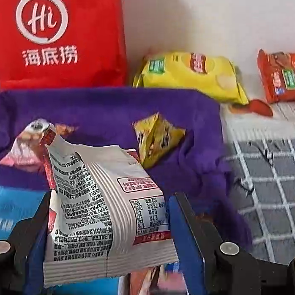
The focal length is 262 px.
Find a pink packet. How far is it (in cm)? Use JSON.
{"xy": [22, 148], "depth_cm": 29.3}
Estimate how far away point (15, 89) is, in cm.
43.7
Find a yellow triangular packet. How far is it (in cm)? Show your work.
Position in the image: (159, 137)
Edge pixels: (140, 120), (167, 153)
Size in pixels = √((167 − 140)² + (153 − 120)²) = 43 px
Real size ≈ 5.1 cm
Distance from the camera = focal length × real size ÷ size in pixels = 262 × 5.1 ÷ 43 = 31.1 cm
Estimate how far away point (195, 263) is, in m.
0.076
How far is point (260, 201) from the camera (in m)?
0.252
